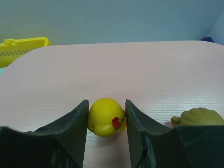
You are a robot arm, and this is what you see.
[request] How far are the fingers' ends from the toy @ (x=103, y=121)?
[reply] 0.035m
